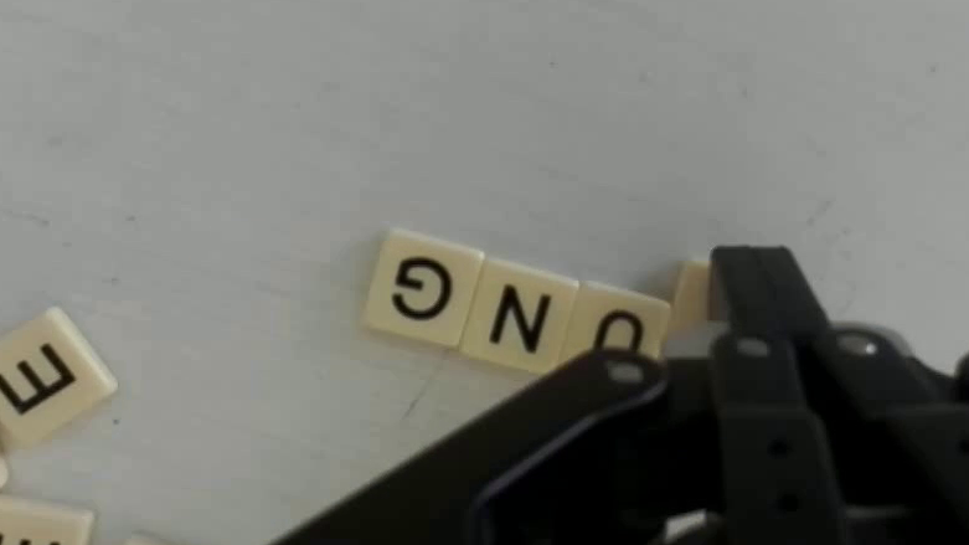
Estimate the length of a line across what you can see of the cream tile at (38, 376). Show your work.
True size ~ 1.8 cm
Opposite edges: (10, 334), (68, 422)
Size in pixels = sqrt((68 - 10)**2 + (422 - 334)**2) = 105 px
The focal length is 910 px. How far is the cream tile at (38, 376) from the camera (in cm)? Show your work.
Distance = focal length * true size / size in pixels = 910 * 1.8 / 105 = 15.6 cm
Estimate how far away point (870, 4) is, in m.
0.181
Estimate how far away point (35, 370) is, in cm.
16.0
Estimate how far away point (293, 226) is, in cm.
16.8
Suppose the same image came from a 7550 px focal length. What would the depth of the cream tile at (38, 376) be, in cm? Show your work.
Distance = focal length * true size / size in pixels = 7550 * 1.8 / 105 = 129.4 cm
